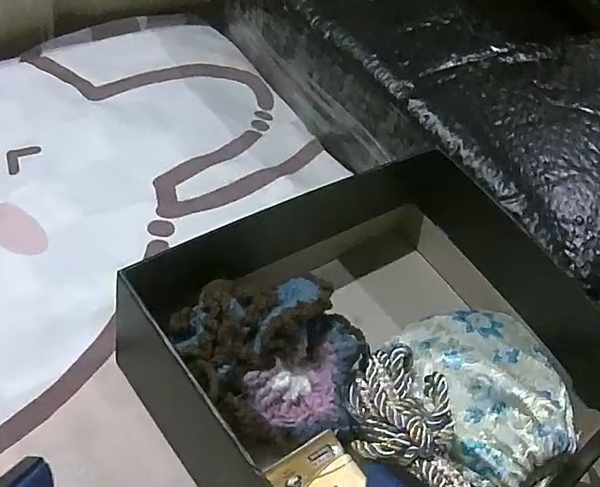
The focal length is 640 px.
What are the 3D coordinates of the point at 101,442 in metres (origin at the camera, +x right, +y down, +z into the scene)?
(-0.090, 0.089, 0.277)

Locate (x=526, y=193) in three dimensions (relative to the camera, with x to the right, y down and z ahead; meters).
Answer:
(0.130, -0.032, 0.361)

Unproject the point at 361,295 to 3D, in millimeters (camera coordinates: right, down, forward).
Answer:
(35, 30, 372)

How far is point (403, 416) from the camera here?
0.947 ft

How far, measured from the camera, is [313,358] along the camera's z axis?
0.286 m

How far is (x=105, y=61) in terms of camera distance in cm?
44.3

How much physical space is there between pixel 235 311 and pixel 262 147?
0.599 feet

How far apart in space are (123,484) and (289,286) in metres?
0.117

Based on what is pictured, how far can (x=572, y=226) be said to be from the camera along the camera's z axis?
0.360m

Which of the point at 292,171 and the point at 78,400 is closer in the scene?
the point at 78,400

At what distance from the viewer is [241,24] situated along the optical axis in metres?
0.466

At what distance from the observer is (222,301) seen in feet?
0.890

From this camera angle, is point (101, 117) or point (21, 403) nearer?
point (21, 403)

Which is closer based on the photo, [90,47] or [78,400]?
[78,400]

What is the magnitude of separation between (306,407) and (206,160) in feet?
0.622

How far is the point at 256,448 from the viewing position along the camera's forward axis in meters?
0.272

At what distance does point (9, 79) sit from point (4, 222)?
0.129 meters

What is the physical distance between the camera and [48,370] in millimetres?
293

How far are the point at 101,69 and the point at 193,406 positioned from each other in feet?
0.945

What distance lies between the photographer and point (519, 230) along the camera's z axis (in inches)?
13.59

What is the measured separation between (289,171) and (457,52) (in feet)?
0.458
